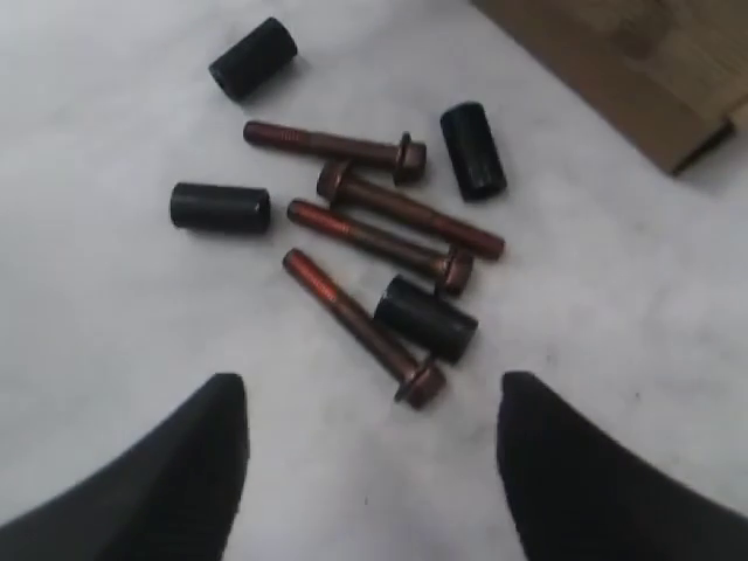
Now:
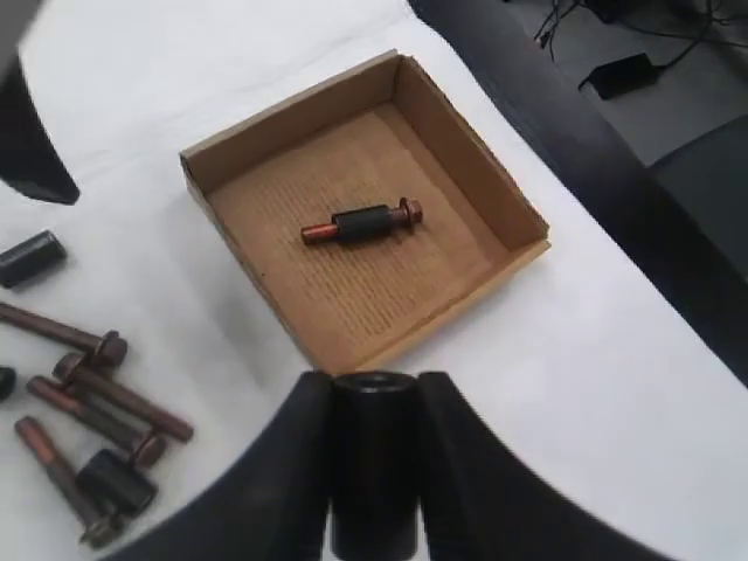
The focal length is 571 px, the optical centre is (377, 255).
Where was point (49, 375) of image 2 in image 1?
[311, 197]
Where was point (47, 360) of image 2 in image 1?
[303, 179]
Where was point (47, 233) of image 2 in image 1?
[273, 19]
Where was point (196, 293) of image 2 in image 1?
[463, 81]
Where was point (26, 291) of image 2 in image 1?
[257, 105]
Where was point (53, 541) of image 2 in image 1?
[356, 396]
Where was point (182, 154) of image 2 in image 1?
out of view
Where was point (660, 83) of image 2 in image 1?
out of view
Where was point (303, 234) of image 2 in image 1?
out of view
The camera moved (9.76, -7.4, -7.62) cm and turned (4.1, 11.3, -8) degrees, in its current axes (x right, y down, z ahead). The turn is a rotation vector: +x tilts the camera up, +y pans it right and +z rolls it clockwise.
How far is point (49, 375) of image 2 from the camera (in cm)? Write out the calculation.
In image 1: (311, 197)
Lens distortion: small
Corrected for the turn = (311, 197) rotated by (-4.1, -11.3, 8) degrees = (200, 219)
Shift in y = 219 − 375 = -156 px
Pixels from centre = 219 − 255 = -36 px
Depth = (focal length × move down − pixels from centre × move ahead) / shift = (571 × (-7.4) − (-36) × (-7.62)) / (-156) = (-4225.4 − 274.32) / (-156) = -4499.72 / (-156) = 28.8 cm
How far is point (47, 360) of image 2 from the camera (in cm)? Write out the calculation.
In image 1: (303, 179)
Lens distortion: small
Corrected for the turn = (303, 179) rotated by (-4.1, -11.3, 8) degrees = (194, 200)
Shift in y = 200 − 360 = -160 px
Pixels from centre = 200 − 255 = -55 px
Depth = (focal length × move down − pixels from centre × move ahead) / shift = (571 × (-7.4) − (-55) × (-7.62)) / (-160) = (-4225.4 − 419.1) / (-160) = -4644.5 / (-160) = 29.0 cm
